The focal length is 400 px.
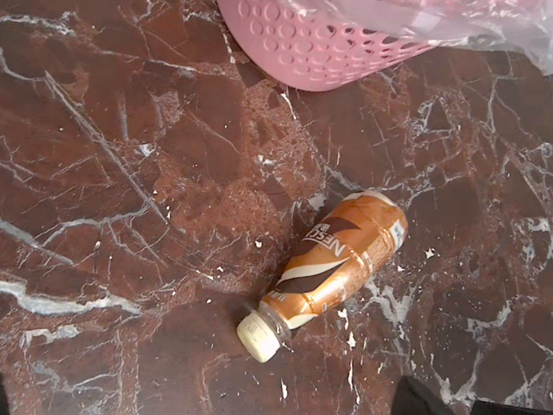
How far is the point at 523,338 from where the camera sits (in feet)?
1.815

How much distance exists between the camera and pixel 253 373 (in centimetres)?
33.6

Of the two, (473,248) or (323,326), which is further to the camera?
(473,248)

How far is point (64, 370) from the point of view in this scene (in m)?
0.253

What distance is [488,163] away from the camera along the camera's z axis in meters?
0.569

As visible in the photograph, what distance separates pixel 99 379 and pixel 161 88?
21.2 cm

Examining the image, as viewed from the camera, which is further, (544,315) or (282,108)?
(544,315)

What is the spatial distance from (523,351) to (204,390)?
0.415 m

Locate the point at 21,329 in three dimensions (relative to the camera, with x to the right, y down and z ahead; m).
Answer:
(-0.167, 0.075, 0.240)

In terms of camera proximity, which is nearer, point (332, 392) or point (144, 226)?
point (144, 226)

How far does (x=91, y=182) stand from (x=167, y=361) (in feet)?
0.448

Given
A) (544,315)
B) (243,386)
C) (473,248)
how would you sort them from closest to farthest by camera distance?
(243,386), (473,248), (544,315)

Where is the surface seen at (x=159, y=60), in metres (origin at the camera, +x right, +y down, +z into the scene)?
(-0.100, -0.116, 0.318)

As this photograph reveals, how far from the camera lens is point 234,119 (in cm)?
35.5

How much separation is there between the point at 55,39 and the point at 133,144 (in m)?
0.095

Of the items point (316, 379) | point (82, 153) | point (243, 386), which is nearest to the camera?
point (82, 153)

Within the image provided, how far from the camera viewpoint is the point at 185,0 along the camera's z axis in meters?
0.340

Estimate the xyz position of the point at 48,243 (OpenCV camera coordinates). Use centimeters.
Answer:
(-15.8, 2.4, 25.4)

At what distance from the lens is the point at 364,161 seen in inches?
17.39

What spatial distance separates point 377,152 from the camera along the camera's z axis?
1.494 ft

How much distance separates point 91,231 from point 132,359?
91 mm

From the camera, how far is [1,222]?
0.238m

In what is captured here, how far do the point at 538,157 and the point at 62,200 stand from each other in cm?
63.8
